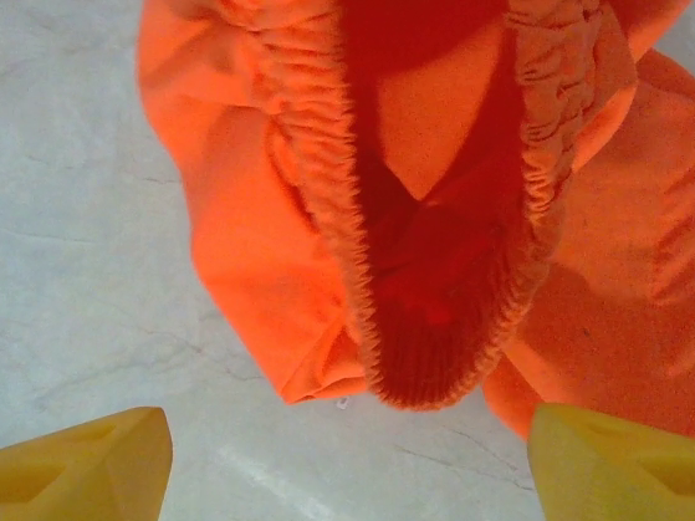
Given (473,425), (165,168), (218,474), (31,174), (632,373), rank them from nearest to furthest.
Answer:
(632,373) → (473,425) → (218,474) → (165,168) → (31,174)

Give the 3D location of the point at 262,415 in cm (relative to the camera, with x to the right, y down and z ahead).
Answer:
(-4.4, 8.0, 25.3)

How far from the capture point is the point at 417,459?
0.226 m

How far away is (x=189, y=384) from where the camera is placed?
0.886 ft

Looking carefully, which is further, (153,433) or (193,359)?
(193,359)

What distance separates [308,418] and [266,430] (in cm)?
2.4

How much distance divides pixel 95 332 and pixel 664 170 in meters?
0.304

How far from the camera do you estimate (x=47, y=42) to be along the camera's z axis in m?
0.355

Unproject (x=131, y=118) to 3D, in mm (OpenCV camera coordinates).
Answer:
(-143, -94, 316)

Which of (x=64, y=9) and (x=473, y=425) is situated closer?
(x=473, y=425)

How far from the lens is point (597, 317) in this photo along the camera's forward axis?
0.555 ft

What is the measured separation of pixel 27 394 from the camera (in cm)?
30.7

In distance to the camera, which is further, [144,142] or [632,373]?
[144,142]

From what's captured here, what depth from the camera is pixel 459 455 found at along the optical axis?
220 millimetres

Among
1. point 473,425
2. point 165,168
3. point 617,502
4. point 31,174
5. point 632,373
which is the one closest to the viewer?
point 617,502

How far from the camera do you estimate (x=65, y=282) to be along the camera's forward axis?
0.312 meters

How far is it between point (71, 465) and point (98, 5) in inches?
14.79

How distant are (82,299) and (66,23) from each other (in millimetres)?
210

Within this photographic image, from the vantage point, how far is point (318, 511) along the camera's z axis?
0.776ft

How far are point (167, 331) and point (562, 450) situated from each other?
24.3 cm

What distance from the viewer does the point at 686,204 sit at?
169mm

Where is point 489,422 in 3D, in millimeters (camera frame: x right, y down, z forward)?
(63, 71, 218)

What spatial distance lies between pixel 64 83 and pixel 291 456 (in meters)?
0.302
